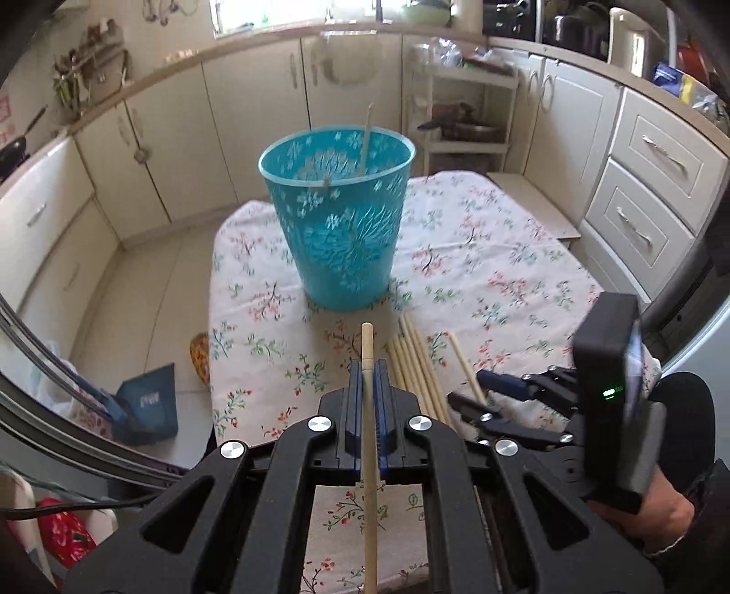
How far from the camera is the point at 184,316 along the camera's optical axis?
825mm

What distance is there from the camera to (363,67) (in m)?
0.699

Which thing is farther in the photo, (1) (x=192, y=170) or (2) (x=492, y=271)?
(1) (x=192, y=170)

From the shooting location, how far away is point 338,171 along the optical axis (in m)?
0.271

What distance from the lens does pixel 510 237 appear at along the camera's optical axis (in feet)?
1.199

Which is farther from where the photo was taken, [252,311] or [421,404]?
[252,311]

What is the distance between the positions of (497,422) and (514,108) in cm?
108.1

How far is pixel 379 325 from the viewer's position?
0.285 metres

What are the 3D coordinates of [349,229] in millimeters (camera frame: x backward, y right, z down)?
(-204, -10, -50)

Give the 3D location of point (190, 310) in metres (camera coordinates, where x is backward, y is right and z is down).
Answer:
(-0.840, -0.596, 0.048)

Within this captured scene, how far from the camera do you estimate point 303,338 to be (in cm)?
27.5

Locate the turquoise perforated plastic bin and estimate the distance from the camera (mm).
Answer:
(340, 219), 194 mm

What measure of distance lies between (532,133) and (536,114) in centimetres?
7.9

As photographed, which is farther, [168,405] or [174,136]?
[174,136]

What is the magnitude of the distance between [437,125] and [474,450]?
928mm

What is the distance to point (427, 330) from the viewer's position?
277 millimetres

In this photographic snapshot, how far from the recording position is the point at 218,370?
24.9 centimetres

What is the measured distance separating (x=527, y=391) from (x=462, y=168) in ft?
3.292

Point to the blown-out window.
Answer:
(292,16)
